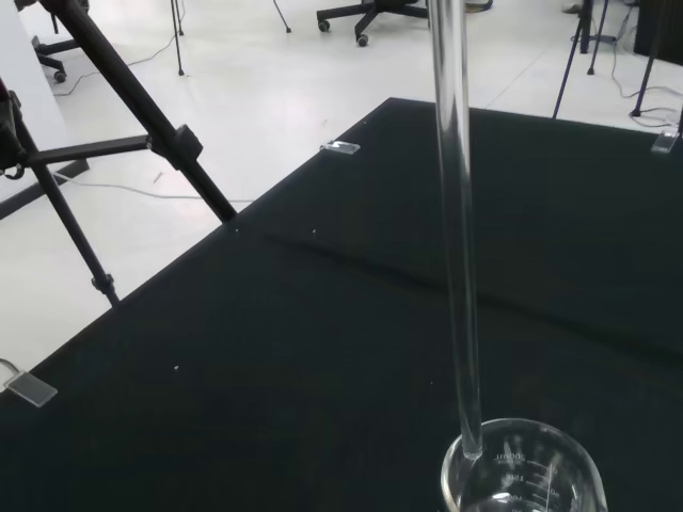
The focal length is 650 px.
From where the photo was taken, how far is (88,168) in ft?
7.495

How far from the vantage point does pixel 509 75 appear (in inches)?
101.77

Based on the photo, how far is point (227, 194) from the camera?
2.063 m

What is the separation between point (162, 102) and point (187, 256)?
2.295 metres

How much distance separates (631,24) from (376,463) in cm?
298.3

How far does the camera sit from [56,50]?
3.179 m

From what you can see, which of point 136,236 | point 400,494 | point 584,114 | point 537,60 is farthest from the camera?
point 537,60

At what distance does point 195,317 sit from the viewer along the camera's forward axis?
0.545 m

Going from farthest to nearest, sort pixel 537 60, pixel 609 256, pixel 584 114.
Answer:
pixel 537 60, pixel 584 114, pixel 609 256

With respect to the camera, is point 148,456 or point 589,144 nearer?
point 148,456

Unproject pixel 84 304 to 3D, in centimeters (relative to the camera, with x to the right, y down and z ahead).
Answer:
(-67.4, 12.4, 170.5)

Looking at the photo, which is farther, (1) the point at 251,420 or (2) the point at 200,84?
(2) the point at 200,84

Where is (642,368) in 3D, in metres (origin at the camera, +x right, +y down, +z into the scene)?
(0.203, 0.076, 0.447)

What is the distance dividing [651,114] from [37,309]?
2.003 metres

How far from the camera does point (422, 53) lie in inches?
112.49

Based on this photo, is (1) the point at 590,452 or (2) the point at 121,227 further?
(2) the point at 121,227

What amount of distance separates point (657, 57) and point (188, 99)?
1869 mm

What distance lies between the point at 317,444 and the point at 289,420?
29 millimetres

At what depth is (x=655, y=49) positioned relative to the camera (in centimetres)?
240.9

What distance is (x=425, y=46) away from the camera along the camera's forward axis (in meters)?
2.926

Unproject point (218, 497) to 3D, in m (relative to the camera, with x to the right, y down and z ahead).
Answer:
(-0.077, 0.148, 0.403)

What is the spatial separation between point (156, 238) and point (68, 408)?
4.759 feet

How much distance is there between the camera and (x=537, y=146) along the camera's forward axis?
71.5 centimetres
